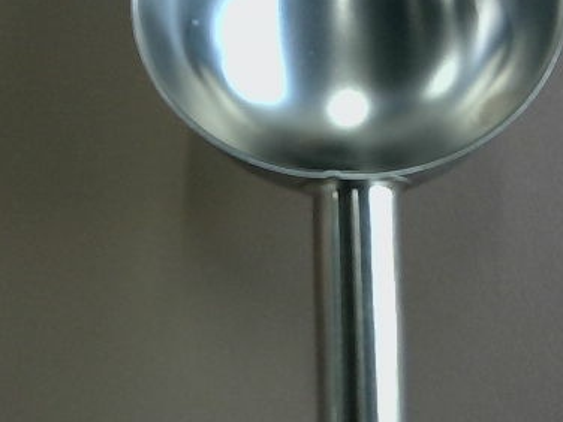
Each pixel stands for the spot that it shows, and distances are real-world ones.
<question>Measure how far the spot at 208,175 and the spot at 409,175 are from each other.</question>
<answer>104 millimetres</answer>
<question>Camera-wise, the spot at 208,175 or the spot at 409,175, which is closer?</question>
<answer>The spot at 409,175</answer>
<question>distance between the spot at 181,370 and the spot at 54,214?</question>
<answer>61 millimetres</answer>
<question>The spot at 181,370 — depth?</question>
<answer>209 millimetres</answer>
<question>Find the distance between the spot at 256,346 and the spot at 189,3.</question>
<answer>103 millimetres</answer>
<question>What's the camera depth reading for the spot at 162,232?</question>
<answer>211 millimetres</answer>
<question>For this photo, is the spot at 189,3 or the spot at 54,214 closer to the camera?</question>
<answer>The spot at 189,3</answer>
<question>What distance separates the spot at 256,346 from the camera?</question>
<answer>206 millimetres</answer>
